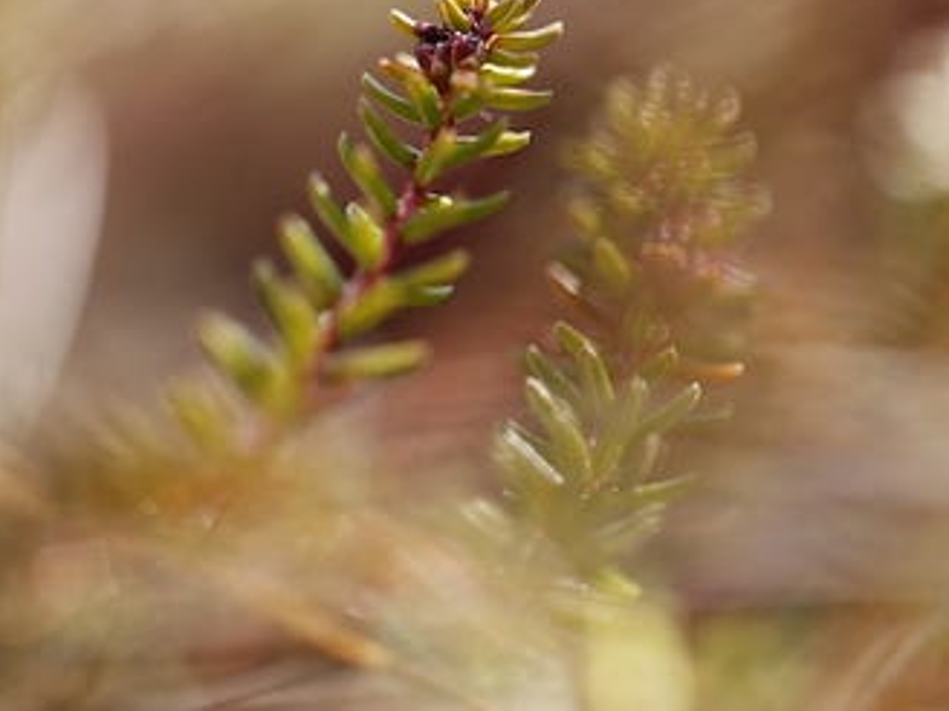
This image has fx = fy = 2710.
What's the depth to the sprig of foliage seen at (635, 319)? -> 132 millimeters
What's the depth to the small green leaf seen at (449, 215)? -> 134 millimeters
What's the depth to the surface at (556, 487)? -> 131 millimeters
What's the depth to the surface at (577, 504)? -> 131 millimeters
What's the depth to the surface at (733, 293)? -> 134 millimeters
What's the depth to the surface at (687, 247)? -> 134 millimeters
